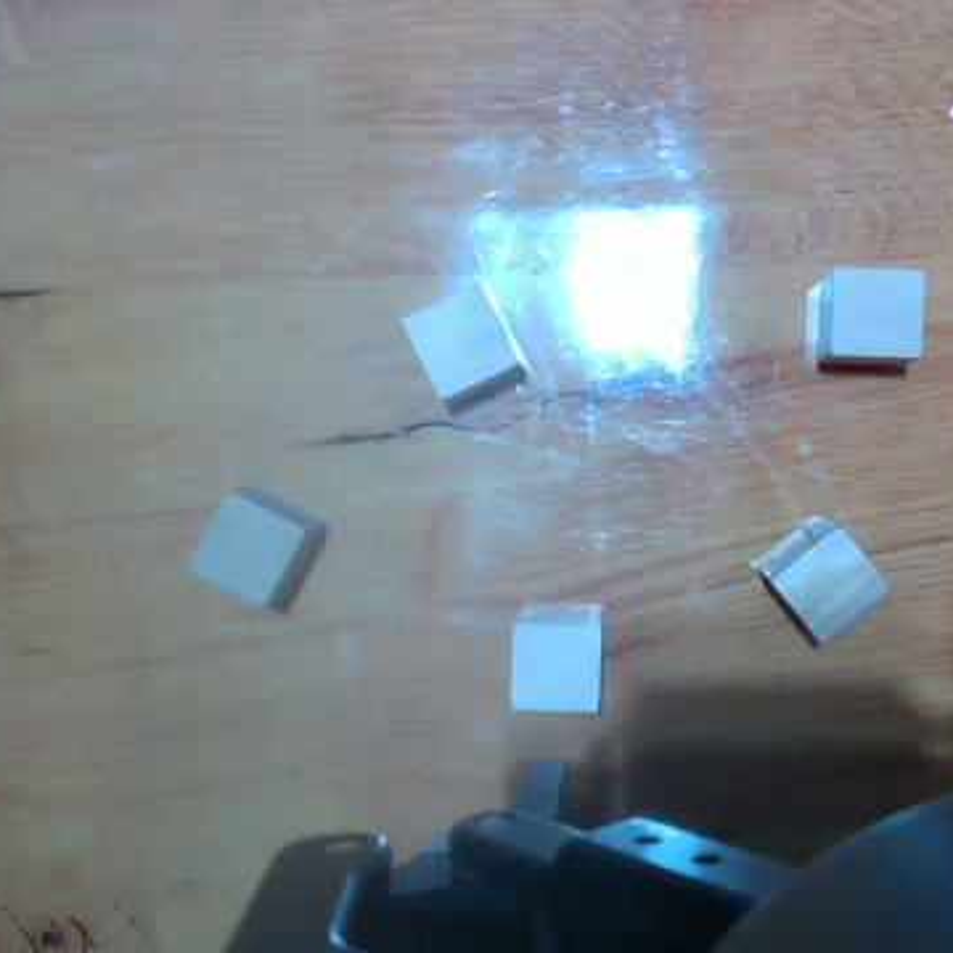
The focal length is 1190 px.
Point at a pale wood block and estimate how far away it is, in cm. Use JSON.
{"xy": [827, 583], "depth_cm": 40.1}
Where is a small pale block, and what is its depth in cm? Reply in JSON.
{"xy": [263, 541], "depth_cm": 39.7}
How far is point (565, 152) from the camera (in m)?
0.43
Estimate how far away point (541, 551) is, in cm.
42.9
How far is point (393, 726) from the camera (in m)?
0.43
